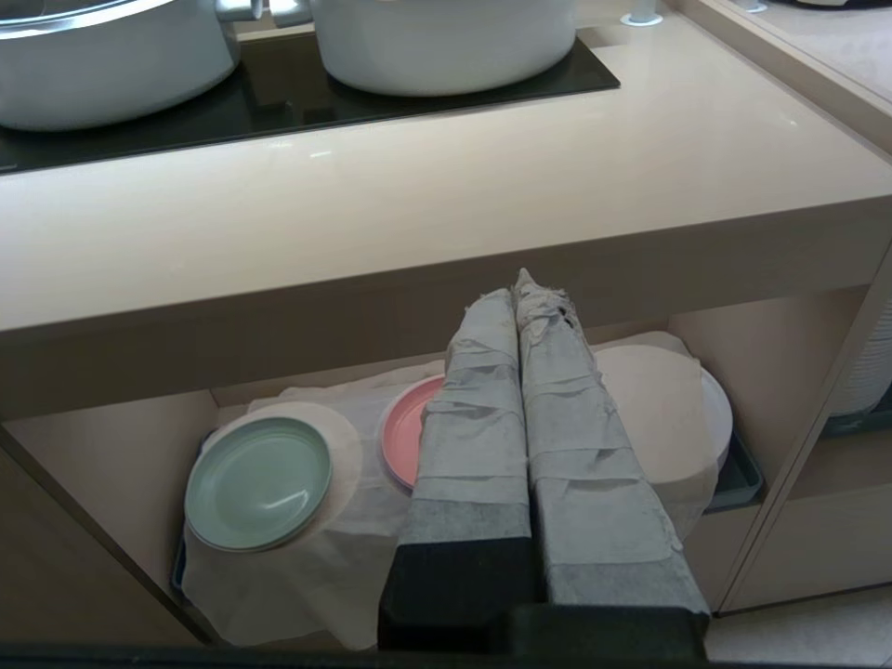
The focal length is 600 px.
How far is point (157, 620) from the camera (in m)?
0.730
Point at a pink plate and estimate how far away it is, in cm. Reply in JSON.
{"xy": [403, 414], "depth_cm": 84.0}
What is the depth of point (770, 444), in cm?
75.3
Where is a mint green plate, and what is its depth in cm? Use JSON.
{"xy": [259, 481], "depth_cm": 78.5}
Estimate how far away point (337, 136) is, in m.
0.609
